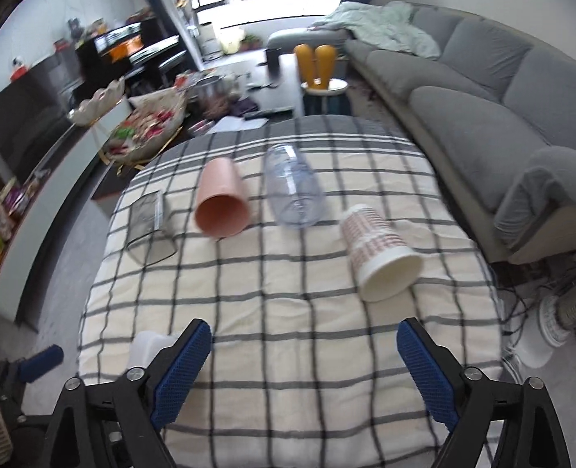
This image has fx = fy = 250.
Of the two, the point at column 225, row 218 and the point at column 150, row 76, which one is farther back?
The point at column 150, row 76.
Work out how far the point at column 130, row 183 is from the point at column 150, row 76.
235.6 cm.
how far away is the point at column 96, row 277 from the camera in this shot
32.9 cm.
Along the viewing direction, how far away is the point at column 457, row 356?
20.3 cm.
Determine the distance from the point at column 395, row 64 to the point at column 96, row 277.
154.5 cm.
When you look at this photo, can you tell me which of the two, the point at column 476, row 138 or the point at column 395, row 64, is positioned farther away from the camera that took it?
The point at column 395, row 64.
